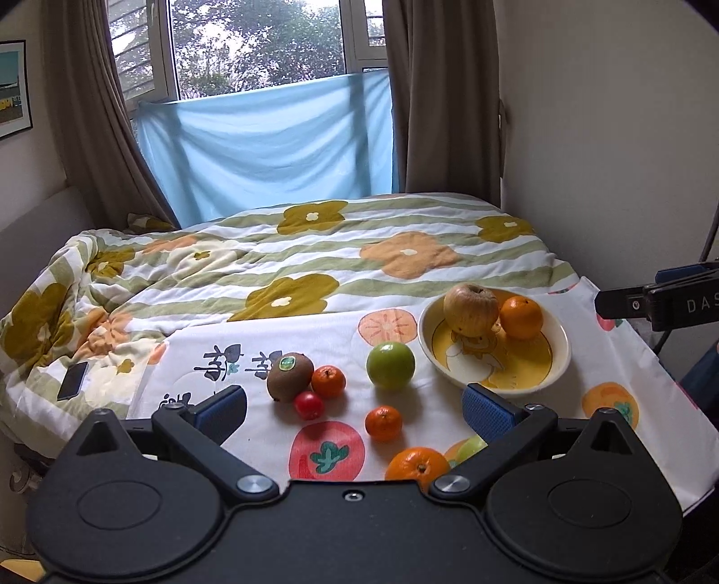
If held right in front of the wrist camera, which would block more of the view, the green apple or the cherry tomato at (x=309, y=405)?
the green apple

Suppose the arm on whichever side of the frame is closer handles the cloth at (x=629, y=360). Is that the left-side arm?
no

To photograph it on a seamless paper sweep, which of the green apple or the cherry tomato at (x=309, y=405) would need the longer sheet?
the green apple

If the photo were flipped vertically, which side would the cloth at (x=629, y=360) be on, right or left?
right

